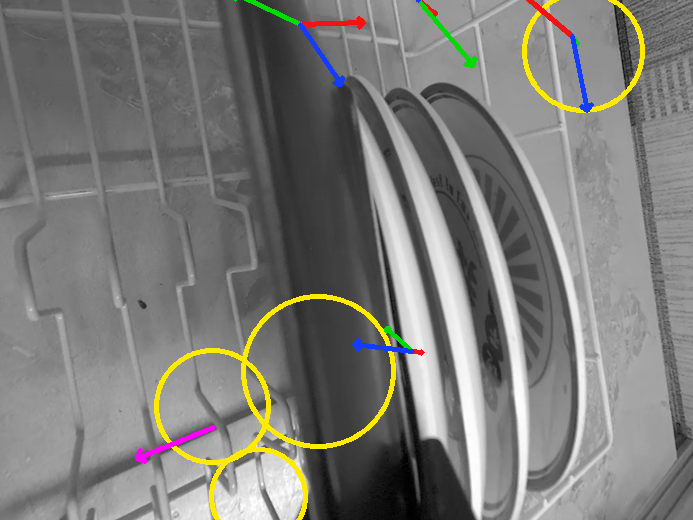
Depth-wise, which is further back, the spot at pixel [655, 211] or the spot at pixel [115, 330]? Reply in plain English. The spot at pixel [655, 211] is deeper.
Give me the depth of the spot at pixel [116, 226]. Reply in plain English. 9 in, roughly.
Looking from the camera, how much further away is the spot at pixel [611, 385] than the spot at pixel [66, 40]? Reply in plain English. Approximately 10 in.
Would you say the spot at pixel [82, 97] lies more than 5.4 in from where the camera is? Yes
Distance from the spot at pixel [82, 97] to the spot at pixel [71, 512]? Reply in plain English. It's about 8 in.
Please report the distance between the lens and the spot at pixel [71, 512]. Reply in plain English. 9 in or so.
